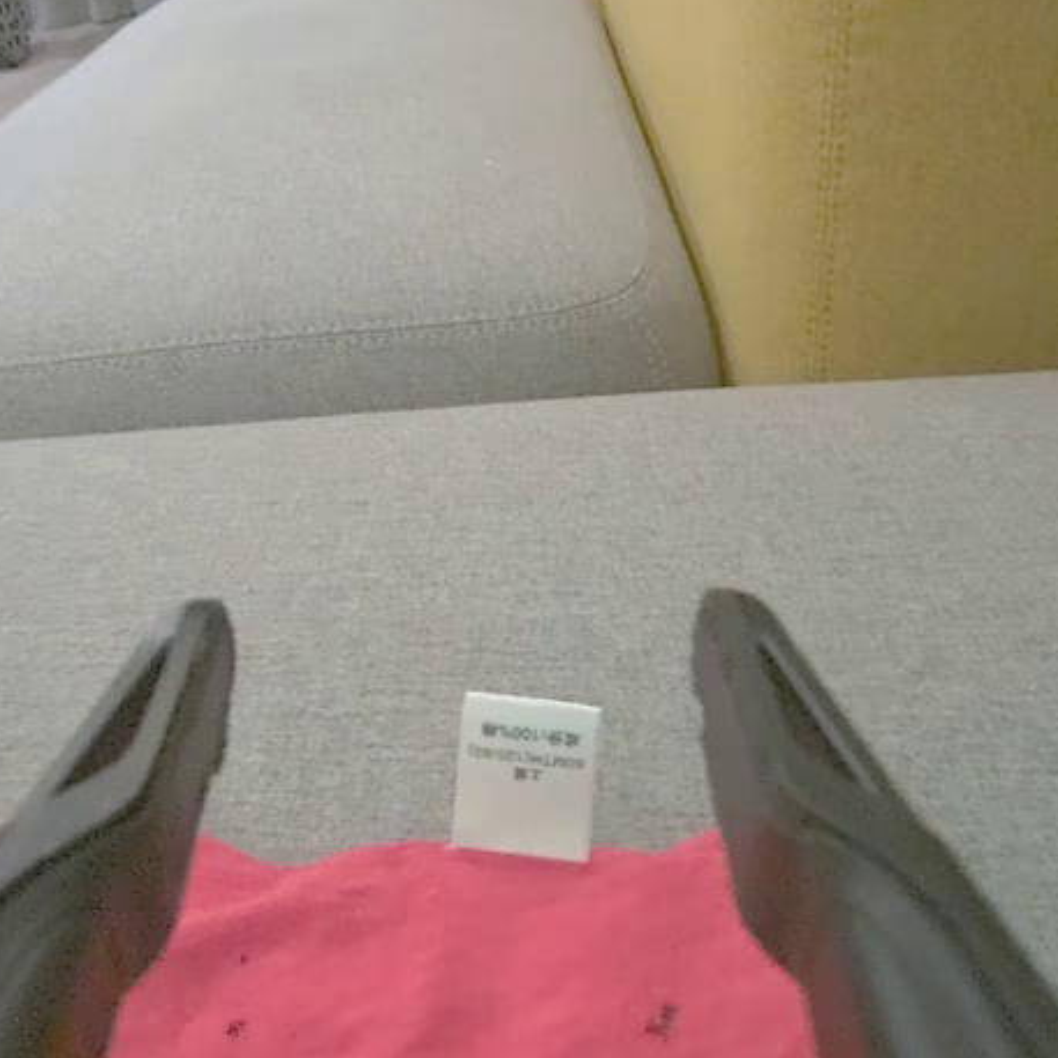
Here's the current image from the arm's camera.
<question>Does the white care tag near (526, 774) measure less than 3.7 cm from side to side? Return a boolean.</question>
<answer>True</answer>
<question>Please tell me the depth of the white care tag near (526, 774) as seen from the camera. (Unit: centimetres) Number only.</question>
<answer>21.6</answer>
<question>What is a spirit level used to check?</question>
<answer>A spirit level is used to check whether a surface is perfectly horizontal or vertical.</answer>
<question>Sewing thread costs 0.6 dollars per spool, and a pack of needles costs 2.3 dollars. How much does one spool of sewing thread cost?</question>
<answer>One spool of sewing thread costs 0.6 dollars.</answer>
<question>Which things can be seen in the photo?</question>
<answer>A pink cloth with a white label, two dark gripper fingers, grey upholstered cushions and a yellow upholstered section.</answer>
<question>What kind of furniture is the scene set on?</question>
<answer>A fabric sofa</answer>
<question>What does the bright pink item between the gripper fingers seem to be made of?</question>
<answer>Soft fabric</answer>
